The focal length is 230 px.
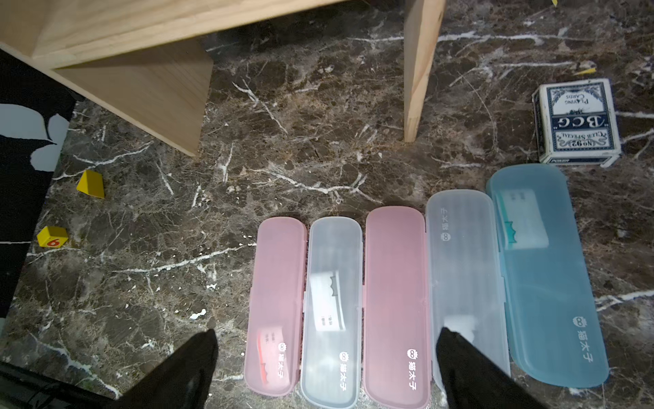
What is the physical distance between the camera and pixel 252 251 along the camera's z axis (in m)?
0.364

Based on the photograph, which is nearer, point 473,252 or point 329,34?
point 473,252

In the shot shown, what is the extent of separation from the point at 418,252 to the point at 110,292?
532mm

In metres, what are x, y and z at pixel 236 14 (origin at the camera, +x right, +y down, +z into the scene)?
(-0.066, -0.139, 0.174)

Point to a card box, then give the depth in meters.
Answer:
[577, 121], 0.267 meters

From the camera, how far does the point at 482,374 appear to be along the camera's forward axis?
0.226 ft

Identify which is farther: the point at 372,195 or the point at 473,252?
the point at 372,195

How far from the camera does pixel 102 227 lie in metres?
0.458

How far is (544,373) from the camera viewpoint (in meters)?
0.230

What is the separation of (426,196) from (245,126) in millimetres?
328

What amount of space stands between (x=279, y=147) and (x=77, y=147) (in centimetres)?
52.3

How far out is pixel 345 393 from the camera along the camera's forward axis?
0.274 metres

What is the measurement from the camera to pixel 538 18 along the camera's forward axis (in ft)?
1.059

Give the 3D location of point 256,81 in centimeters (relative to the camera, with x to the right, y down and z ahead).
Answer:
(-12.8, -22.7, 43.5)

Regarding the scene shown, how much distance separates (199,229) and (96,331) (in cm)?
25.4

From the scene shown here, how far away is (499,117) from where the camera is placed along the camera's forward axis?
0.309 meters

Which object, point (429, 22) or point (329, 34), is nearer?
point (429, 22)

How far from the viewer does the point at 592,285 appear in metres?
0.249
